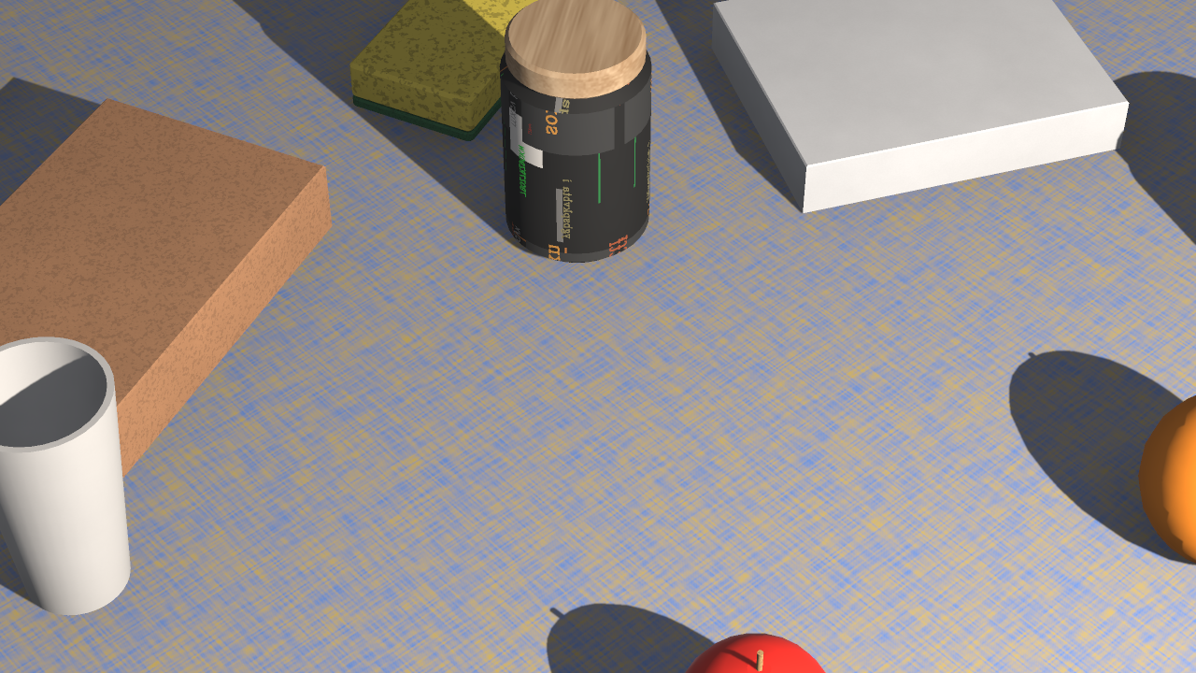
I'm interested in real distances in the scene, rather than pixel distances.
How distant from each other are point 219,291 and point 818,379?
287 mm

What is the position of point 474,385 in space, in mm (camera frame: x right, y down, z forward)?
(-59, 23, 1093)

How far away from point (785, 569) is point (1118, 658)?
5.79 inches

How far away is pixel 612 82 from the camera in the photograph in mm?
1077

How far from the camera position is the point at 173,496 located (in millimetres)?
1043

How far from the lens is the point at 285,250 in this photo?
3.715 feet

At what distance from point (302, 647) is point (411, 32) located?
0.40m

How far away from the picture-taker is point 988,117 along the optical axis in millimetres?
1185

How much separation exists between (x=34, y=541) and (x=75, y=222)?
0.703ft

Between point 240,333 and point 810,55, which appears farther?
point 810,55

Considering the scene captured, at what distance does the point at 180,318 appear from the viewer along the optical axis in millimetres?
1067

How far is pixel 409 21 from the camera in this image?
125.1 cm

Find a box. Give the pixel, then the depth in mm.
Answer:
(912, 91), 1201 mm

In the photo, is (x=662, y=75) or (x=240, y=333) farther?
(x=662, y=75)

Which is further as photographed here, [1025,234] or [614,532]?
[1025,234]

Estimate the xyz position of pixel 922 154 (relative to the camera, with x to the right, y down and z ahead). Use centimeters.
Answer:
(16.6, -9.3, 117.6)

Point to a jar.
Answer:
(576, 128)

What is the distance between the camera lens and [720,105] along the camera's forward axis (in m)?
1.24

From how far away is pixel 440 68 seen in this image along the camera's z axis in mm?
1221
